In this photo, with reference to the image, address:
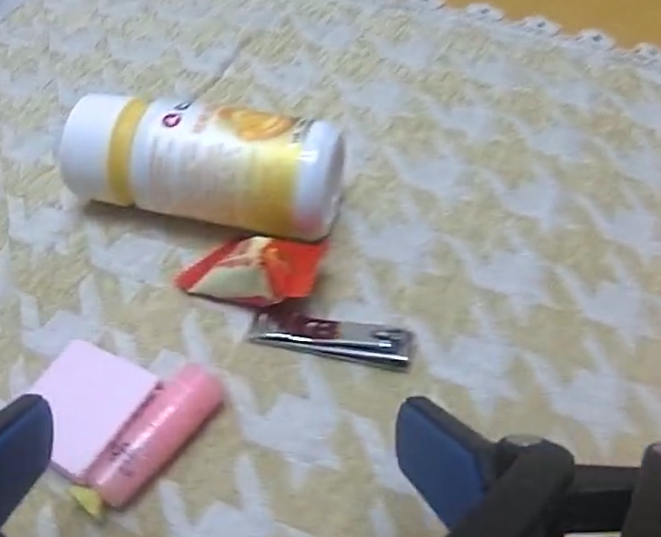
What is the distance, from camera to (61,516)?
19.4 centimetres

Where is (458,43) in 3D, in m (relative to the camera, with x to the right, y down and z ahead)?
(0.073, -0.122, 0.355)

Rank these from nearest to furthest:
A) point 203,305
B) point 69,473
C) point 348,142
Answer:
point 69,473 < point 203,305 < point 348,142

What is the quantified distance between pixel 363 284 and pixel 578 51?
209 millimetres

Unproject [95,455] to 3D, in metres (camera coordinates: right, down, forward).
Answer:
(-0.070, 0.057, 0.190)

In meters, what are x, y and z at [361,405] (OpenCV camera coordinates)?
(0.011, 0.045, 0.223)

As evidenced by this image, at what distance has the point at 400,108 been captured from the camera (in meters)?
0.320

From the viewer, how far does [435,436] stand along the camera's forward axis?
0.120m

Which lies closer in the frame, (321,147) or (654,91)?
(321,147)

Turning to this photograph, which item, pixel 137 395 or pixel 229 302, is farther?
pixel 229 302

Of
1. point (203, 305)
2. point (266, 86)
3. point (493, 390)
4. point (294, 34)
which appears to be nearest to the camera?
point (493, 390)

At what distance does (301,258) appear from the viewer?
9.12 inches

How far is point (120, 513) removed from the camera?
196 mm

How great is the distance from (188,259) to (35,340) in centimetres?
6.7

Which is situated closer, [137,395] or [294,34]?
[137,395]

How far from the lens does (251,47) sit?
34.9 cm

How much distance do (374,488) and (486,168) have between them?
15.5 centimetres

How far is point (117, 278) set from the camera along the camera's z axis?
25.4 cm

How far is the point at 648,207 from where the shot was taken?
0.926 feet

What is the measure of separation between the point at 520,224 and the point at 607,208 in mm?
45

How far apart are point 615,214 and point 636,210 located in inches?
0.48

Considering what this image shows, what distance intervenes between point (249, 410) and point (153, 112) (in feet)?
0.384

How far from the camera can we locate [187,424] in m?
0.207
